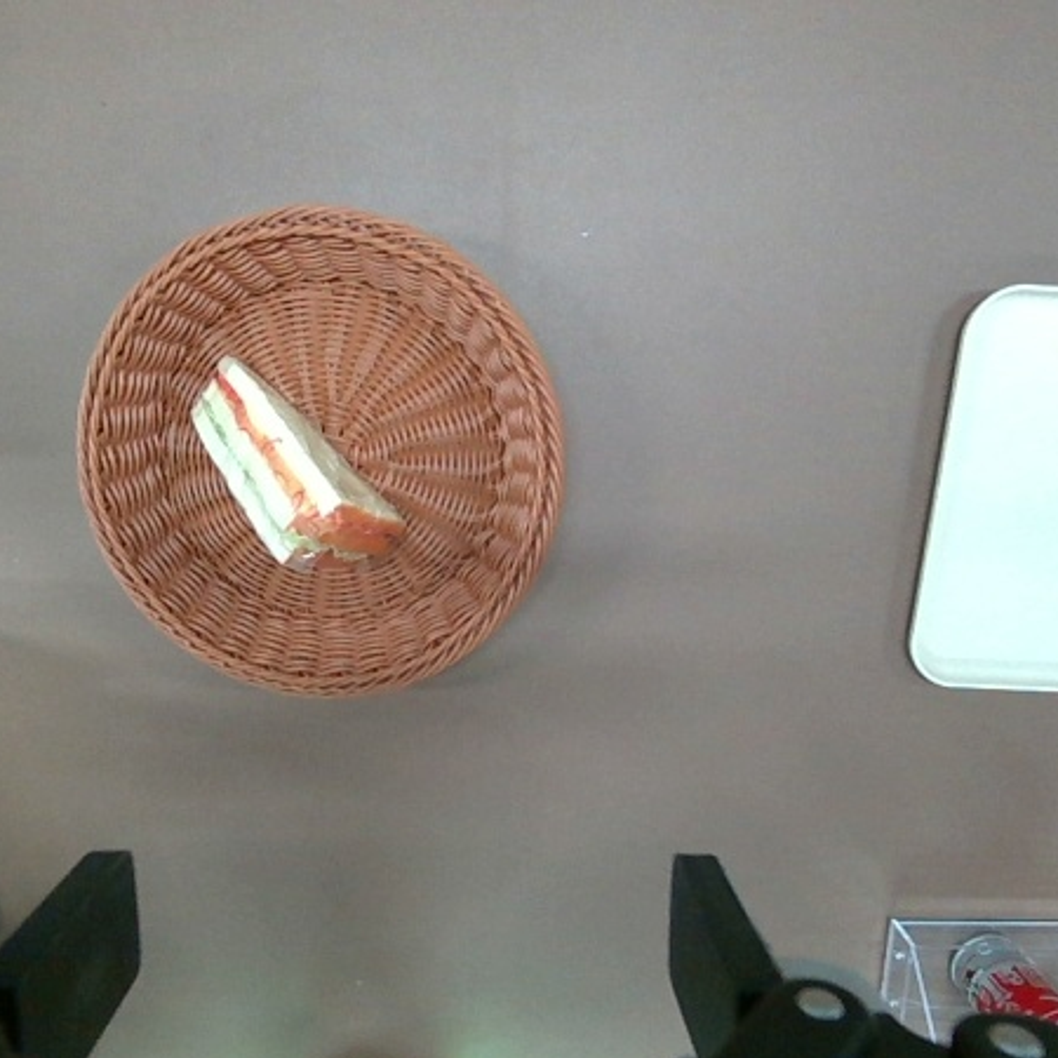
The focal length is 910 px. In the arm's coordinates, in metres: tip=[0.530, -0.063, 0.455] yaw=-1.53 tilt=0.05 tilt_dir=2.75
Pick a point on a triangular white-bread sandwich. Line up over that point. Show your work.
Triangular white-bread sandwich: pixel (309, 504)
Going straight down, the gripper lands at: (470, 515)
Error right in the picture ≈ -0.082 m
Error up in the picture ≈ 0.022 m
Picture right, in the arm's axes = (cos(yaw), sin(yaw)) = (cos(-1.53), sin(-1.53)) = (0.041, -0.999)
Picture up, in the arm's axes = (-sin(yaw), cos(yaw)) = (0.999, 0.041)
Move = error right * picture right + error up * picture up = -0.082 * (0.041, -0.999) + 0.022 * (0.999, 0.041) = (0.019, 0.083) m
Target = tip + move = (0.530, -0.063) + (0.019, 0.083) = (0.549, 0.020) m
Length of the move = sqrt(0.019^2 + 0.083^2) = 0.085 m
Lined up already (within 0.02 m)? 0.085 >= 0.02, so no
